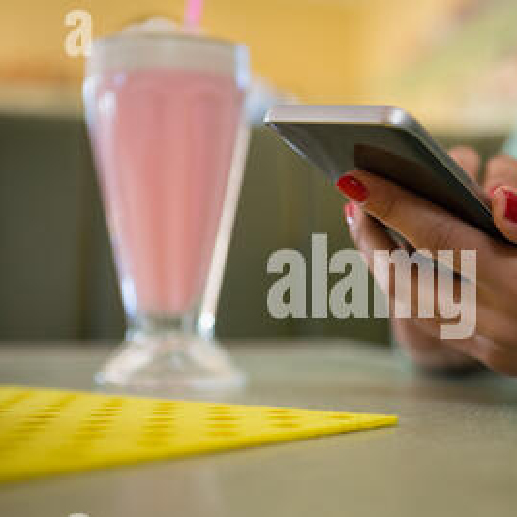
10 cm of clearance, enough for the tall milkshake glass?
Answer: Yes
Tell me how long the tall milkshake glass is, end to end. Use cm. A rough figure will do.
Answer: 19
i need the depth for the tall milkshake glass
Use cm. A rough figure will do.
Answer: 64
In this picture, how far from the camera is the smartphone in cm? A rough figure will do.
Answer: 49
